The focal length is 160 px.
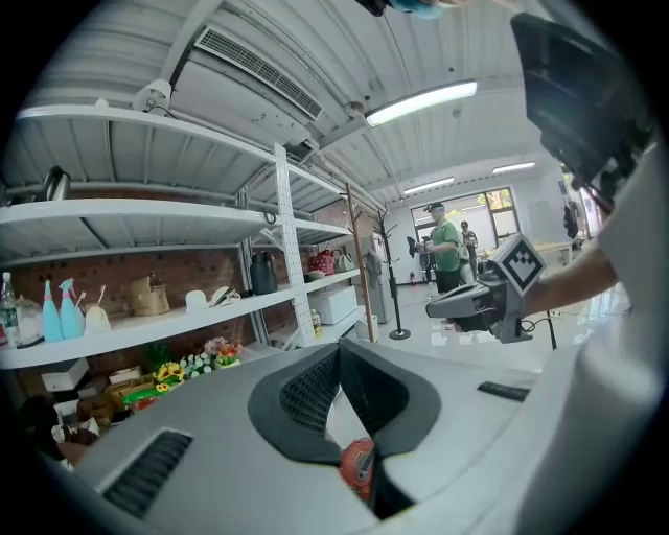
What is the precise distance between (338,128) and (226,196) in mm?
1683

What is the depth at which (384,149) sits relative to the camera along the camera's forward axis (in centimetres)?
232.7

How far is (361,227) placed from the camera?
387.5 centimetres

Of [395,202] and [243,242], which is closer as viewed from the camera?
[243,242]

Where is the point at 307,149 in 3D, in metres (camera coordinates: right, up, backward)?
(-0.422, 1.545, -1.779)

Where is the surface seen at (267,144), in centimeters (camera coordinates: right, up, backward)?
(-80.1, 135.0, -139.1)

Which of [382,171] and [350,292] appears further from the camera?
[382,171]

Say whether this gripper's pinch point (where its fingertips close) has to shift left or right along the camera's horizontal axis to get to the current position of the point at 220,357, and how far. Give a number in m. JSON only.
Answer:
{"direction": "left", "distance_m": 0.641}

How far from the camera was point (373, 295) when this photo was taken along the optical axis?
8.357ft

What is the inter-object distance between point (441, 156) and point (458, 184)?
2.59m

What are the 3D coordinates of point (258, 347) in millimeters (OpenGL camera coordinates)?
(-621, -617, -1055)

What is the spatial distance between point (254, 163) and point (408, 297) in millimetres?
4081

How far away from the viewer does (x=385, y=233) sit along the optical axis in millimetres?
2048

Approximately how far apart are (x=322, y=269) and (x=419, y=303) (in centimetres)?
272.7

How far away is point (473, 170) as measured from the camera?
3240mm

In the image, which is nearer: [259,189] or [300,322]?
[300,322]

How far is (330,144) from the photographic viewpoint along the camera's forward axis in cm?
177.8

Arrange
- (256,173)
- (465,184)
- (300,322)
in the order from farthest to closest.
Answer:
(465,184)
(256,173)
(300,322)

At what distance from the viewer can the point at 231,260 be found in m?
1.16

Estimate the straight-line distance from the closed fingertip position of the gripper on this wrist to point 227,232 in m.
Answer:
1.01

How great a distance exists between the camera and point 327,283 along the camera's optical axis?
3.849 ft

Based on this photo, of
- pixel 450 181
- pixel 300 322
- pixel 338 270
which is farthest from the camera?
pixel 450 181

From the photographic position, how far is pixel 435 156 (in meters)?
2.55

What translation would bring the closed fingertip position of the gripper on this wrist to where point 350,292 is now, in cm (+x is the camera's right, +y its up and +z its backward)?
(10.3, -20.4, -149.0)

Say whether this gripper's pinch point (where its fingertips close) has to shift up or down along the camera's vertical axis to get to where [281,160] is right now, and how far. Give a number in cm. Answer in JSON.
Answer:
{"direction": "up", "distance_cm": 76.9}

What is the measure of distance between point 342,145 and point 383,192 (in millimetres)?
2476

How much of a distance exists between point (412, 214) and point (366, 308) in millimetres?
4912
